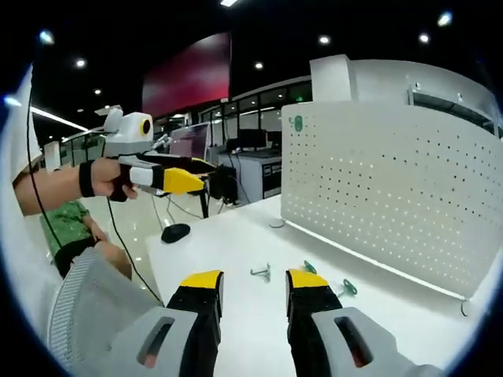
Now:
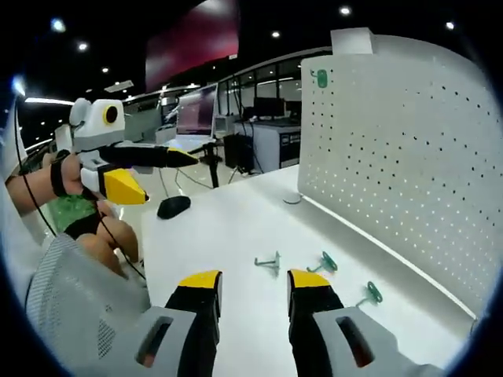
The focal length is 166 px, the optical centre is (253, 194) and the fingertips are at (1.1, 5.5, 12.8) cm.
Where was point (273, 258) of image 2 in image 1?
[265, 268]
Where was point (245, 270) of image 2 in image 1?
[242, 279]
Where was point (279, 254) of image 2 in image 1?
[269, 265]
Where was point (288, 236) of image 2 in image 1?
[275, 252]
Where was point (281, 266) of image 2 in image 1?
[272, 274]
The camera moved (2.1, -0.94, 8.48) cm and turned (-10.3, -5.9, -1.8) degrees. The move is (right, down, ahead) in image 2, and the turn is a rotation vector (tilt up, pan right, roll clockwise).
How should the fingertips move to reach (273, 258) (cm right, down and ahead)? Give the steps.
Match in image 1: (265, 268)
Lens distortion: too large to triangulate
Depth by eye ≈ 27.8 cm
Right of the camera ≈ 3.4 cm
Down from the camera ≈ 11.5 cm
Offset = (right, down, depth) - fingertips = (3.4, 11.5, 27.8) - (1.1, 5.5, 12.8) = (2.3, 6.0, 15.0) cm
Between the fingers? no
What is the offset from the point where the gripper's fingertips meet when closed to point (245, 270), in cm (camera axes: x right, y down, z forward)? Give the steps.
Match in image 1: (242, 279)
Lens distortion: too large to triangulate
Depth by eye ≈ 25.8 cm
Right of the camera ≈ -1.4 cm
Down from the camera ≈ 12.9 cm
Offset = (right, down, depth) - fingertips = (-1.4, 12.9, 25.8) - (1.1, 5.5, 12.8) = (-2.5, 7.4, 13.0) cm
Between the fingers? no
